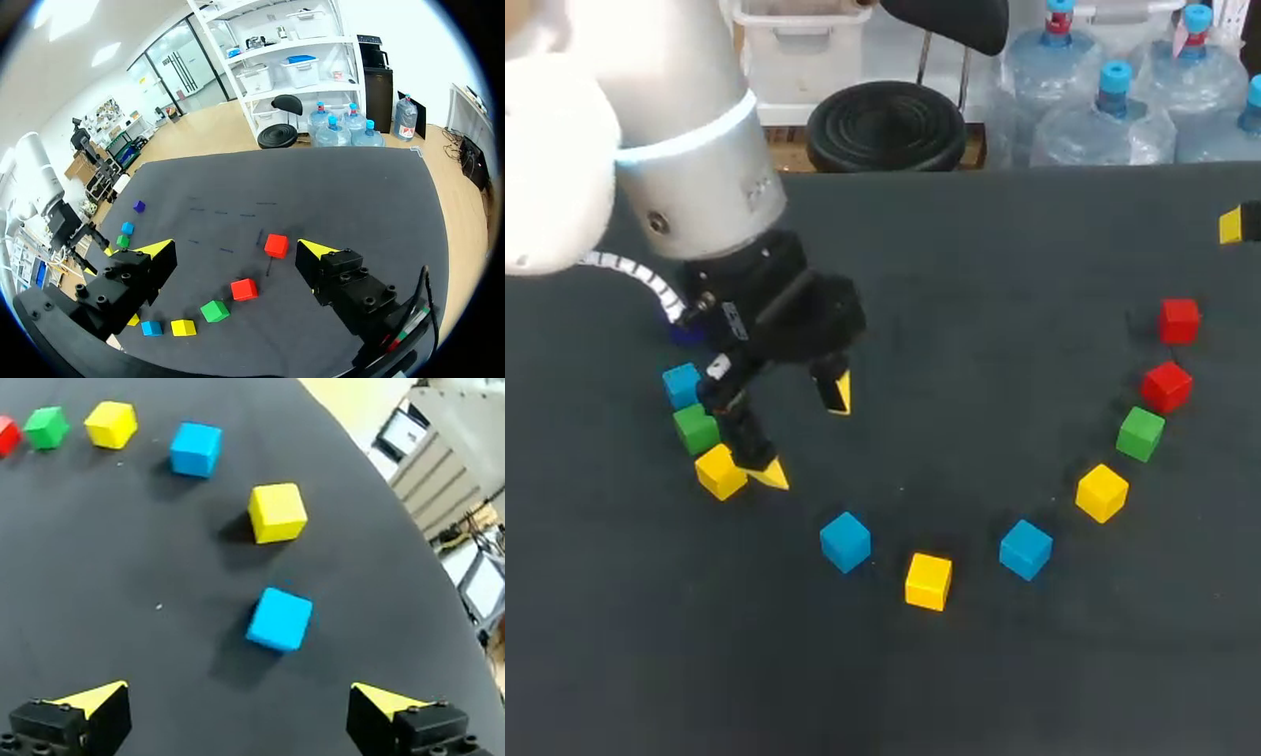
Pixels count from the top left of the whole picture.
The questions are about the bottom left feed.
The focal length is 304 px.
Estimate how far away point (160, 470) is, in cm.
23.5
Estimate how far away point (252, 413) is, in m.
0.262
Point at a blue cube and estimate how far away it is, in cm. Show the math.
Location: (281, 618)
Edge pixels: (270, 649), (289, 593)
Apparent size = √((289 - 270)² + (649 - 593)²) = 59 px
Actual size ≈ 3.5 cm
Depth = focal length × actual size / apparent size = 304 × 3.5 / 59 = 18.0 cm
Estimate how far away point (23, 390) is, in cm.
27.1
